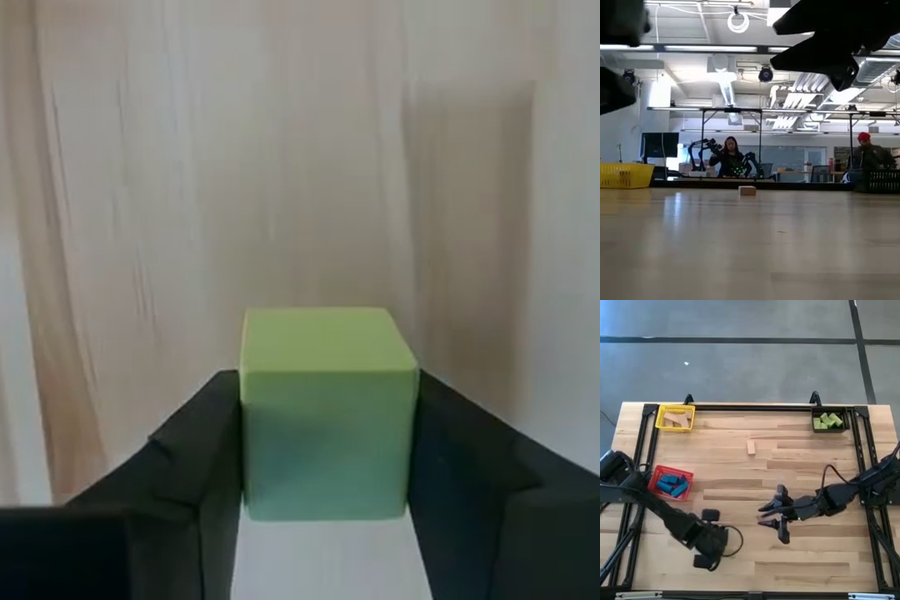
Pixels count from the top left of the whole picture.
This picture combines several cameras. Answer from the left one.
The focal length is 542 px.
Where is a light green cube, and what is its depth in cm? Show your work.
Position in the image: (327, 401)
Edges: (242, 413), (413, 413)
Span in pixels = 413 - 242 = 171 px
Physical span ≈ 2.8 cm
Depth = focal length × physical span / span in pixels = 542 × 2.8 / 171 = 8.9 cm
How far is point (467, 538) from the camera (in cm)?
7.2
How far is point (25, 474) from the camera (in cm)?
13.2
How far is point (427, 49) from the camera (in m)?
0.126
